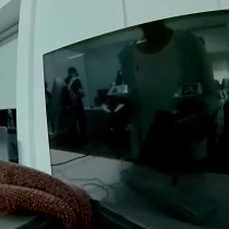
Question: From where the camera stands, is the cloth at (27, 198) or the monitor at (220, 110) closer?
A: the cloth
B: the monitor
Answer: A

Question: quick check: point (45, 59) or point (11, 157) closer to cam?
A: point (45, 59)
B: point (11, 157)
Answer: A

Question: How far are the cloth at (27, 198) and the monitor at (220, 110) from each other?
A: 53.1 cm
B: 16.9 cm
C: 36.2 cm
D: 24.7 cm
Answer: D

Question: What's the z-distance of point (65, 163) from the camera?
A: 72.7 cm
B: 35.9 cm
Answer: B

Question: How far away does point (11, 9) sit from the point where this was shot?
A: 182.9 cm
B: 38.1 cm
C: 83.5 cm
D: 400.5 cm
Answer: C

